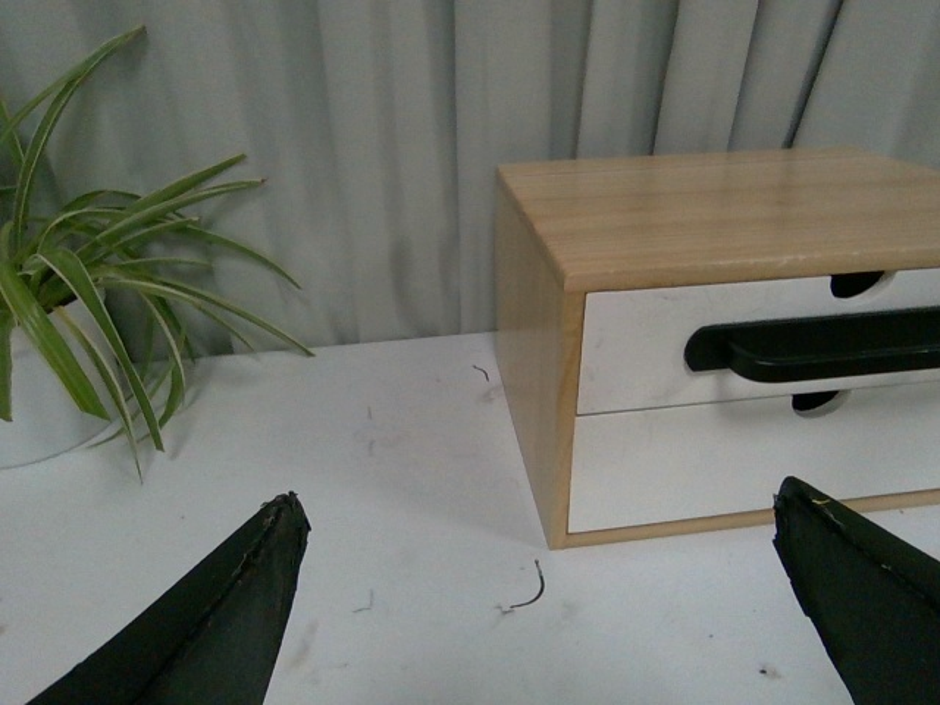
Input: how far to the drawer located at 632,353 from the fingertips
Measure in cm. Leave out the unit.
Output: 24.5
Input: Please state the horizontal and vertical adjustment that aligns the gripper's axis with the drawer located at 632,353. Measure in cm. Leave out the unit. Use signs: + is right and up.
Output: 8.3, -9.2
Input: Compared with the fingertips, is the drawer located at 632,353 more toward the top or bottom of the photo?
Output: top
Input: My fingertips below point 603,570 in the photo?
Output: no
